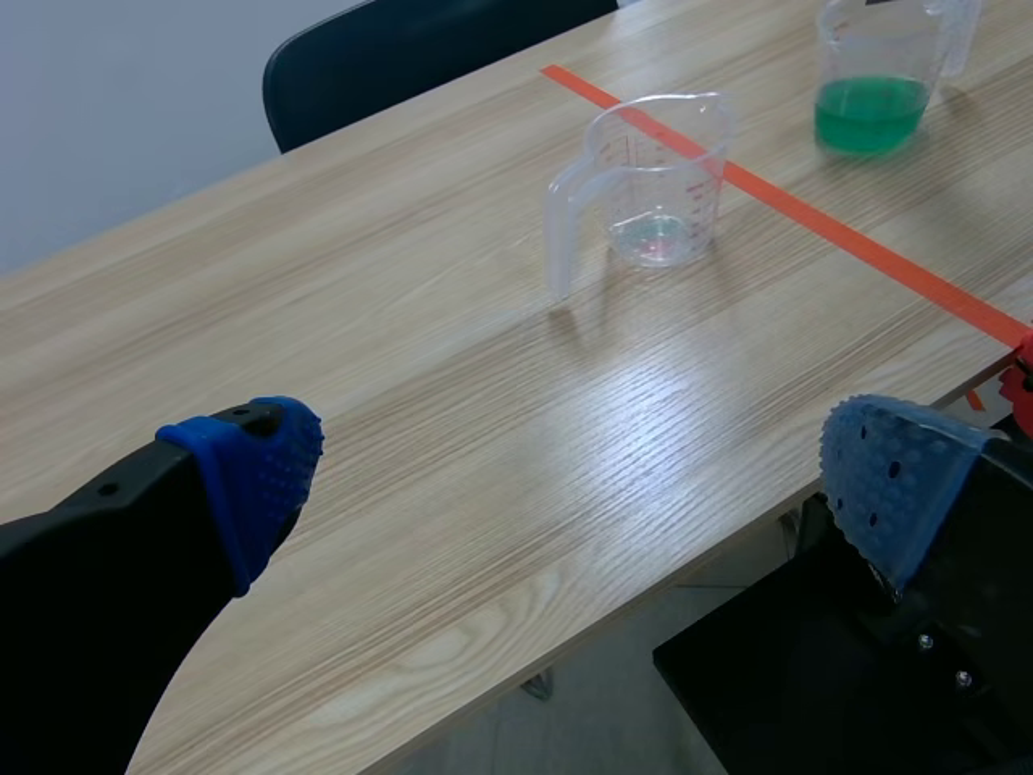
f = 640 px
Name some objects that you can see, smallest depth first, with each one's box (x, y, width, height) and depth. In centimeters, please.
- orange tape strip: [542, 65, 486, 284], 36.0 cm
- clear plastic measuring cup: [815, 0, 131, 153], 43.3 cm
- clear plastic measuring cup: [544, 92, 189, 207], 44.5 cm
- black chair: [263, 0, 354, 152], 69.2 cm

